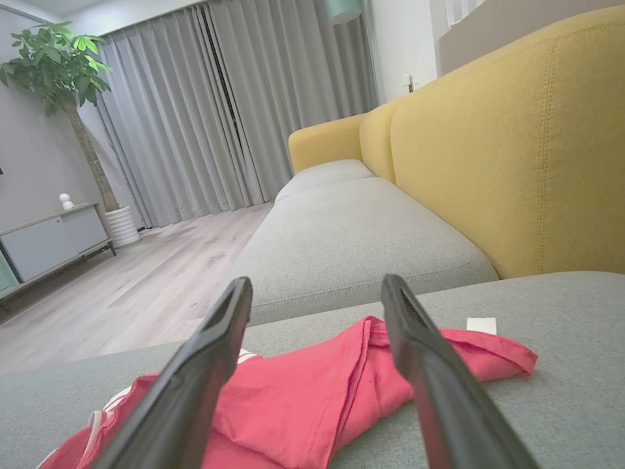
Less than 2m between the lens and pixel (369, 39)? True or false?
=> false
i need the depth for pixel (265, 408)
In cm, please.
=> I'd say 23.2cm.
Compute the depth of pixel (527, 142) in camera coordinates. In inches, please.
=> I'd say 19.0in.
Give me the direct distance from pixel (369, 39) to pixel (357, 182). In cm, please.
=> Estimated: 237.9cm.
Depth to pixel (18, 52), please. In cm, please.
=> That's 267.6cm.
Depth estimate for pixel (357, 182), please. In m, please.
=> Somewhere near 1.457m.
